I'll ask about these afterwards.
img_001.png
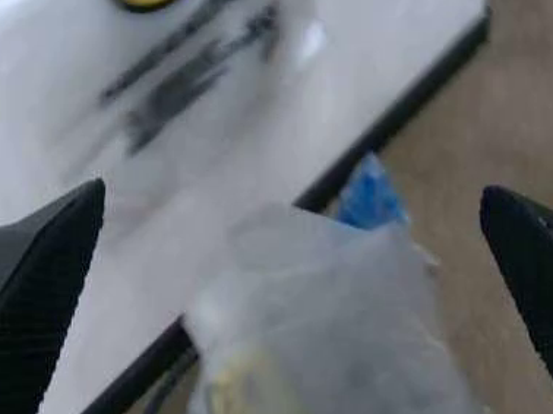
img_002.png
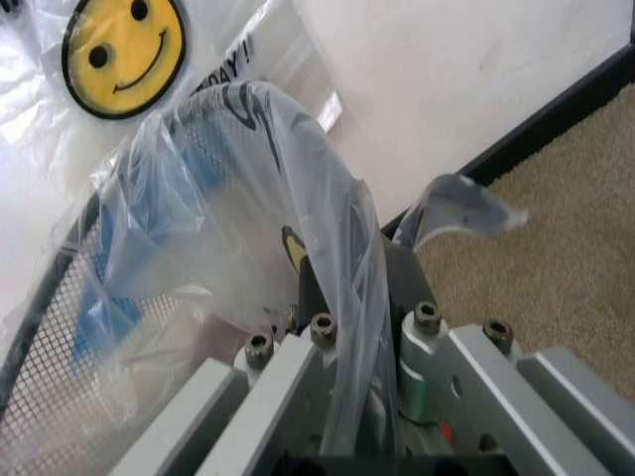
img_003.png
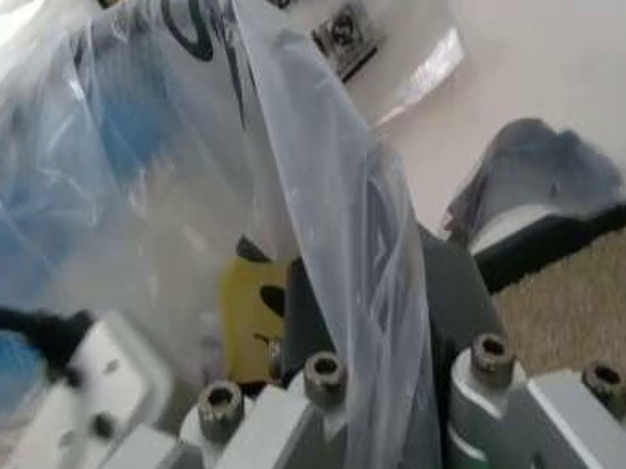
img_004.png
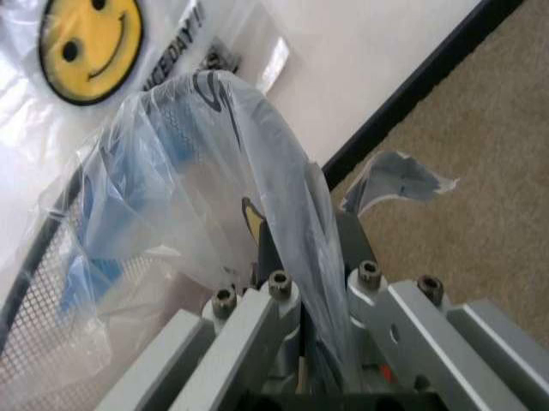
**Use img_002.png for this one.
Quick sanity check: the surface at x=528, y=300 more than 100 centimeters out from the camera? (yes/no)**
no

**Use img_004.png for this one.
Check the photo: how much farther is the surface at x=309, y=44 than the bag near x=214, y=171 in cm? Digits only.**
21.6

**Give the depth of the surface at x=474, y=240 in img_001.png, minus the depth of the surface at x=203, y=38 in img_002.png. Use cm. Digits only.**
35.0

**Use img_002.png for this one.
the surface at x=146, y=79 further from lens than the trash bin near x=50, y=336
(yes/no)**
yes

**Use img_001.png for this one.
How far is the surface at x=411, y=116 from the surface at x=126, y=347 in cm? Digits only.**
51.4

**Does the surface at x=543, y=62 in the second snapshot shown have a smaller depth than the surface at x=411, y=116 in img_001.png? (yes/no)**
yes

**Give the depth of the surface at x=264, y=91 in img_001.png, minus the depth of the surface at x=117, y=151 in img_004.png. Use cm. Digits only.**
34.9

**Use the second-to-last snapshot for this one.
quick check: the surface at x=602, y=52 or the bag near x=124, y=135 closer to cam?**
bag near x=124, y=135

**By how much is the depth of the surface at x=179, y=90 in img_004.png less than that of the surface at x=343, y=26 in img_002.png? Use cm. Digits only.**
20.3

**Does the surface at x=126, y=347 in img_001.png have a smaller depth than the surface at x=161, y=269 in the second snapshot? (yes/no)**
no

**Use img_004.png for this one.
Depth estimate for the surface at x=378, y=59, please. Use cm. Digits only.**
42.6

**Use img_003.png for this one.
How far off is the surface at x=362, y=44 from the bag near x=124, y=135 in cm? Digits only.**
26.9

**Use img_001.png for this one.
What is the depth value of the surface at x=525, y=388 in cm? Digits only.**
56.3

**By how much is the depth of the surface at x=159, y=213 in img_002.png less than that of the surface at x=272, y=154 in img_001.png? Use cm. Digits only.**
42.9

